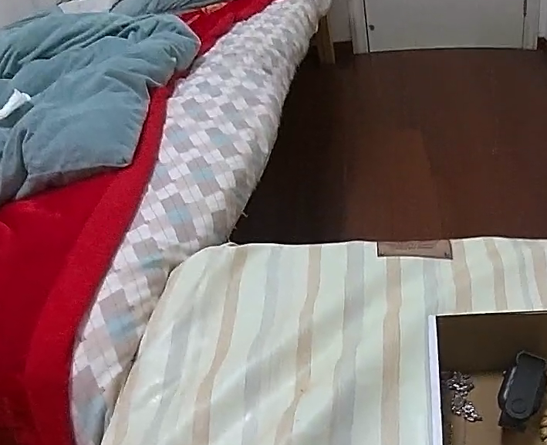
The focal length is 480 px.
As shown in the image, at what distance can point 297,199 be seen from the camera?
53.19 inches

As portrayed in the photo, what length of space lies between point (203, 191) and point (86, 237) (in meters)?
0.171

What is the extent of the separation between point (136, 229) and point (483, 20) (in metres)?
2.127

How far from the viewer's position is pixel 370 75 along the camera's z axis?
6.558ft

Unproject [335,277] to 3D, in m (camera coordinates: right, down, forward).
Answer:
(0.059, 0.052, 0.443)

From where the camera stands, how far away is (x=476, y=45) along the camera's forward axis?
6.952ft

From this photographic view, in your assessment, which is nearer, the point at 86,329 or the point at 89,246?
the point at 86,329

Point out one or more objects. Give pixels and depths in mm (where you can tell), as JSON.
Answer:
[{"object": "black band", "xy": [520, 388]}, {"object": "striped cloth", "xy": [292, 346], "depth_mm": 389}]

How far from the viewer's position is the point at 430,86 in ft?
5.972

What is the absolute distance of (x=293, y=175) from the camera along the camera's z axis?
145.4 centimetres

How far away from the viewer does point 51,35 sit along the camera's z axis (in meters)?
0.948

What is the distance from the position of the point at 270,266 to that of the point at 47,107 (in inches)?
19.50

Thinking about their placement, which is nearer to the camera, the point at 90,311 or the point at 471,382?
the point at 471,382

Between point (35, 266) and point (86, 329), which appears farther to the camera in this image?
point (35, 266)

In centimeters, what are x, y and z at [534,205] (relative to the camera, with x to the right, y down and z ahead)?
(69.1, -6.7, 113.8)

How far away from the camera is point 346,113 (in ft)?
5.671

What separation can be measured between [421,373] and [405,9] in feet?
7.024

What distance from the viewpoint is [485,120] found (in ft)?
5.012
